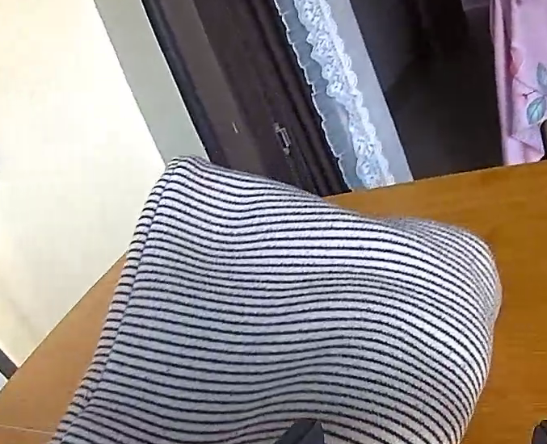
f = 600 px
Of point 399,159 and point 421,43, which lies nearer to the camera? Answer in JSON.
Answer: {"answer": "point 399,159"}
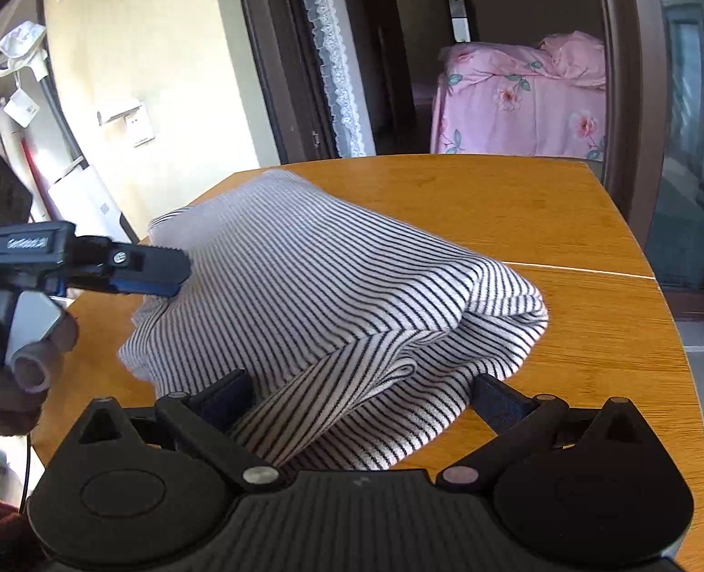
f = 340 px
Of point 505,28 and point 299,126, which lies nearer to the camera? Answer in JSON.
Answer: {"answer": "point 299,126"}
